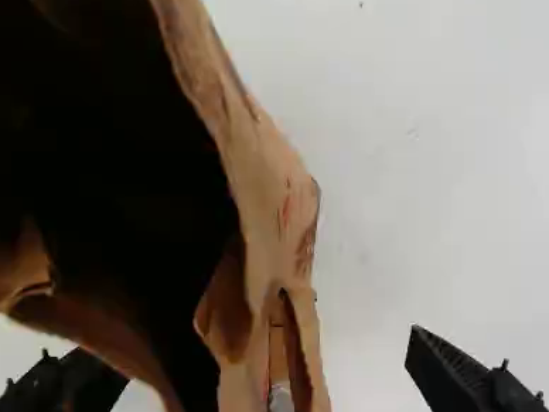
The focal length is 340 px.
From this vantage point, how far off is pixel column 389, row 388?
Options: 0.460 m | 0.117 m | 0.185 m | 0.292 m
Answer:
0.460 m
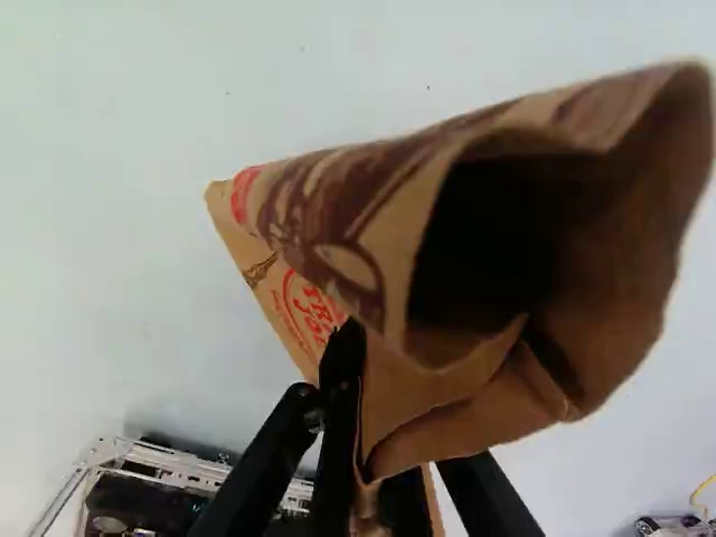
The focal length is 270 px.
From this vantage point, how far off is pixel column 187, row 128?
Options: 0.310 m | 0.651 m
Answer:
0.310 m
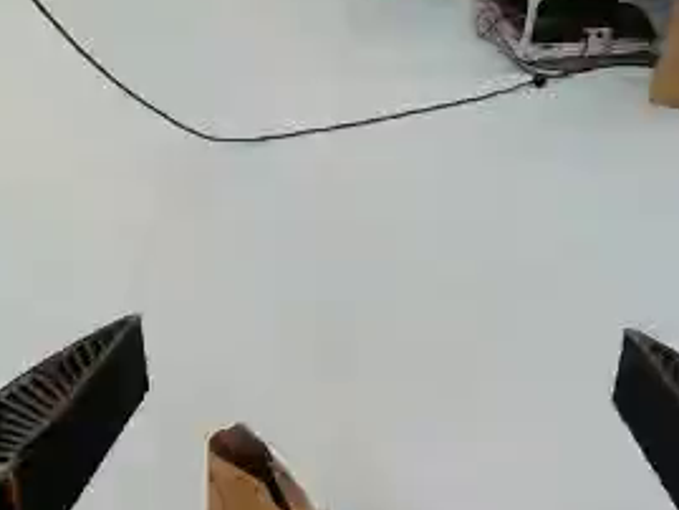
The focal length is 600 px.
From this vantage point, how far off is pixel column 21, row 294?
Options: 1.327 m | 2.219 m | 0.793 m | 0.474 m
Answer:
1.327 m
